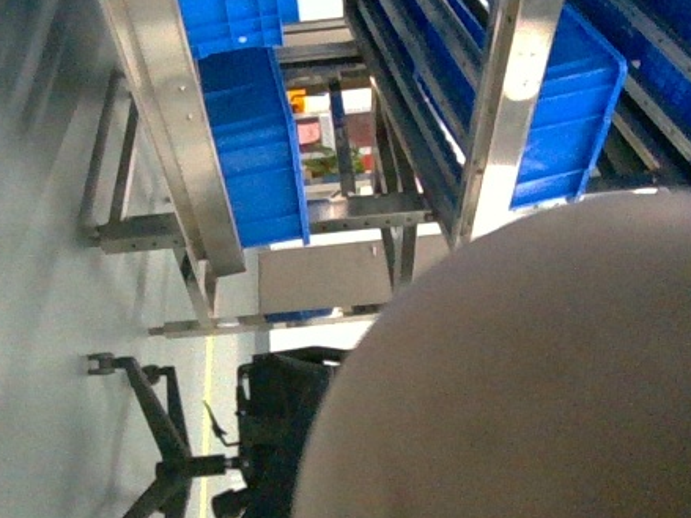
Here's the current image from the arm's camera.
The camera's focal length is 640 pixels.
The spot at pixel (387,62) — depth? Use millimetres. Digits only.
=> 1818
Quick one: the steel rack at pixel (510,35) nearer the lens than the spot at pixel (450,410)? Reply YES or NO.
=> NO.
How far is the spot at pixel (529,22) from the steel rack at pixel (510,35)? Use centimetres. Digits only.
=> 3.2
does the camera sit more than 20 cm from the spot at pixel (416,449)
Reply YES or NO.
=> NO.
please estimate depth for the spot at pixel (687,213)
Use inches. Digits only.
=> 3.3
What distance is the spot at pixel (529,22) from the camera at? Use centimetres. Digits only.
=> 93.4
